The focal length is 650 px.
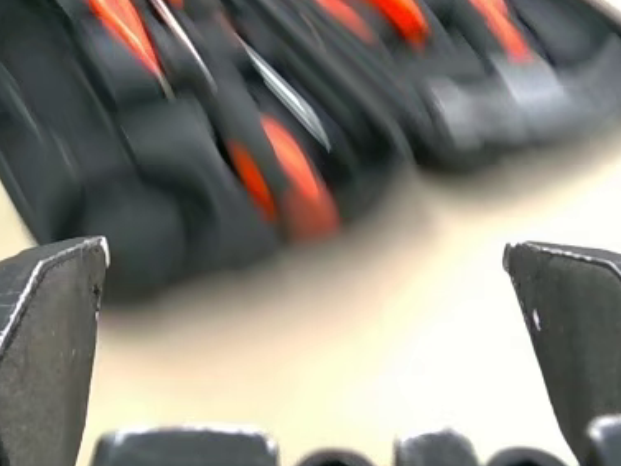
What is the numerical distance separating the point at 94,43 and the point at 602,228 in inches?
8.93

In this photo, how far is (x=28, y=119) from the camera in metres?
0.250

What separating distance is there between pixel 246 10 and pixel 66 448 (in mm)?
273

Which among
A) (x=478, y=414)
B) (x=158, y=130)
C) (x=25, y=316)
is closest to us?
(x=25, y=316)

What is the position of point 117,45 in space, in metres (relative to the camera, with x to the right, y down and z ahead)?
(-0.086, -0.084, 0.287)

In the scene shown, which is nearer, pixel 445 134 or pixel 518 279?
pixel 518 279

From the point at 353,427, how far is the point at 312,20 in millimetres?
189

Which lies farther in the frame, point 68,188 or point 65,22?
point 65,22

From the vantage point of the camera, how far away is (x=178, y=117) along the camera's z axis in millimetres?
255

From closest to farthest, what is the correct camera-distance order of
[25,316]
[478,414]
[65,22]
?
[25,316] → [478,414] → [65,22]

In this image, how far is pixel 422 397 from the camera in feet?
0.662

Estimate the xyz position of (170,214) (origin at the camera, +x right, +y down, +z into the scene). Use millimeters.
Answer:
(-49, -7, 227)

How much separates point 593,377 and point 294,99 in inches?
8.36

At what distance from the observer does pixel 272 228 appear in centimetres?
21.8

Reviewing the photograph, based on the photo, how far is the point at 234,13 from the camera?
0.314 metres

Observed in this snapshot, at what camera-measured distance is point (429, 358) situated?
0.694 feet

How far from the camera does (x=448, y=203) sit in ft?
0.857

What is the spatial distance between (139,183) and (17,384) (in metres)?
0.180

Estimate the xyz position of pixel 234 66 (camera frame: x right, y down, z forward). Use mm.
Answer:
(-33, -73, 284)

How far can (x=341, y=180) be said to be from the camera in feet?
0.812

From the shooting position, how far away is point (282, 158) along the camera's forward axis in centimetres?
23.9

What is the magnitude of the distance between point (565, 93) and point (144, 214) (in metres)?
0.181

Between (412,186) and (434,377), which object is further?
(412,186)
